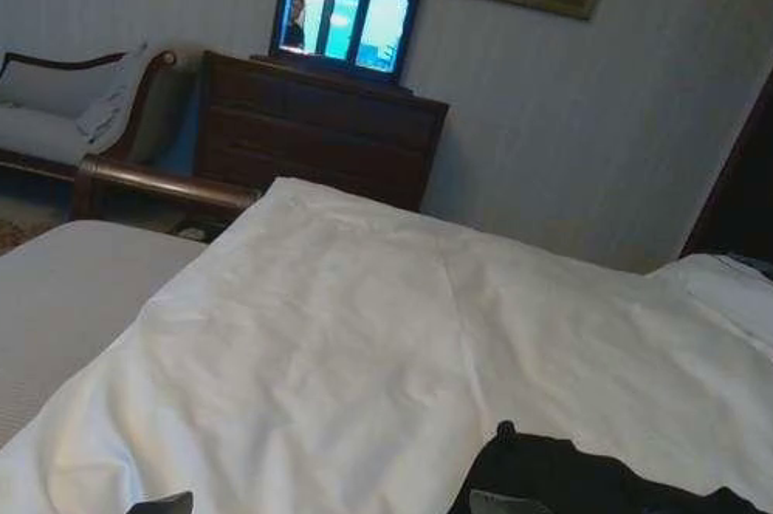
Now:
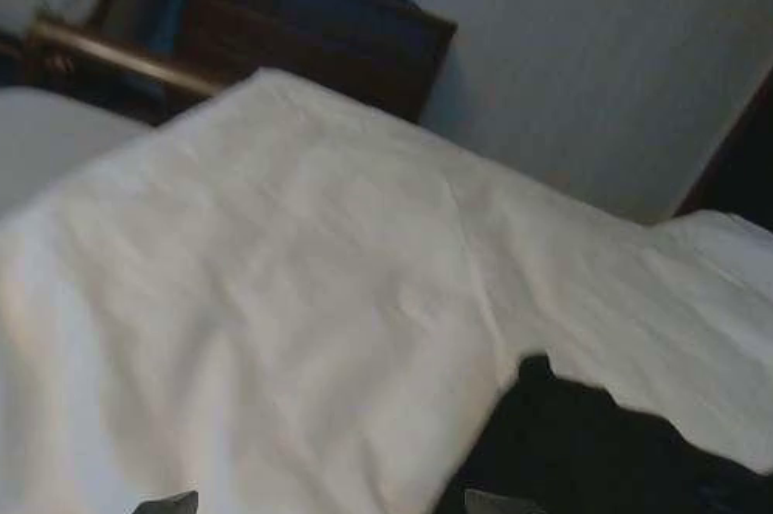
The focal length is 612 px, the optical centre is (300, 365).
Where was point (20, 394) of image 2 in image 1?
[154, 487]
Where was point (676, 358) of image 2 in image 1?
[644, 405]
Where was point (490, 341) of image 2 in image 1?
[478, 411]
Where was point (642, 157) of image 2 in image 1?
[642, 199]
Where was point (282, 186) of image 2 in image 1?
[306, 297]
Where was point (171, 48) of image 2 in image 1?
[193, 155]
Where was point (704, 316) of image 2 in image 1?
[678, 363]
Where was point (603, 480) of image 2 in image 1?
[563, 512]
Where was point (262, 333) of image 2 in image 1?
[304, 426]
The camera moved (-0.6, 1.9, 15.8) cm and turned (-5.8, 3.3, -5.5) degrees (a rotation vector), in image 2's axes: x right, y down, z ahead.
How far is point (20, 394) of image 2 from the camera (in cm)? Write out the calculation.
Match in image 1: (154, 487)
Lens distortion: small
Without the rotation = (154, 487) rotated by (5.8, -3.3, 5.5) degrees = (110, 409)
Shift in x = 110 − 20 = 90 px
Pixels from centre = 110 − 300 = -190 px
Depth = (focal length × move right − pixels from centre × move ahead) / shift = (612 × (-0.6) − (-190) × 15.8) / 90 = (-367.2 − (-3002)) / 90 = 2634.8 / 90 = 29.3 cm
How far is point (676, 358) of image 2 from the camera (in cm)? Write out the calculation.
Match in image 1: (644, 405)
Lens distortion: small
Without the rotation = (644, 405) rotated by (5.8, -3.3, 5.5) degrees = (596, 373)
Shift in x = 596 − 676 = -80 px
Pixels from centre = 596 − 300 = 296 px
Depth = (focal length × move right − pixels from centre × move ahead) / shift = (612 × (-0.6) − 296 × 15.8) / (-80) = (-367.2 − 4676.8) / (-80) = -5044 / (-80) = 63.0 cm
